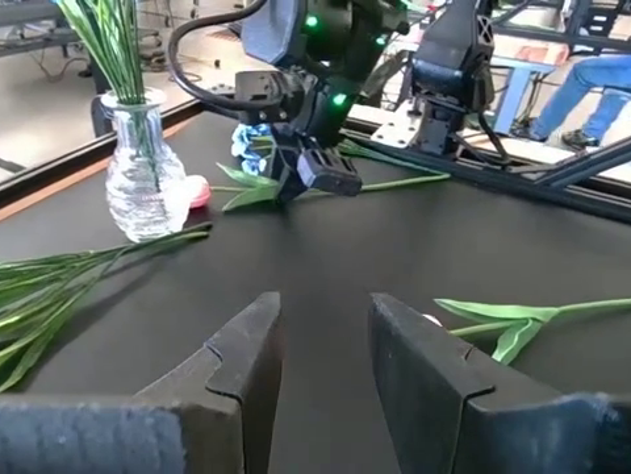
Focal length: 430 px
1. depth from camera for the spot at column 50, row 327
299mm
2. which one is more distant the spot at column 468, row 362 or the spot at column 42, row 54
The spot at column 42, row 54
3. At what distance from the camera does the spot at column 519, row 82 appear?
1458mm
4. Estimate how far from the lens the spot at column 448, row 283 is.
391mm
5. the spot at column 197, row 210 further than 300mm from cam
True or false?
True
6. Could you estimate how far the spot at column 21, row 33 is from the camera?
3439mm
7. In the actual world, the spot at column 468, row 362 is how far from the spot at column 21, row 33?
4546mm
